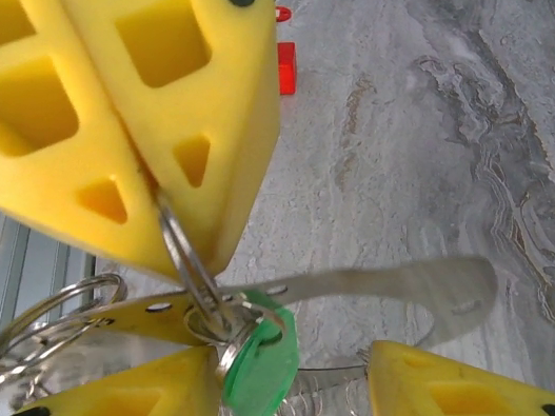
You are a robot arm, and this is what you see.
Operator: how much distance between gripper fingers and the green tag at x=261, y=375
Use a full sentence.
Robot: The distance from the fingertips to the green tag at x=261, y=375 is 0.010 metres.
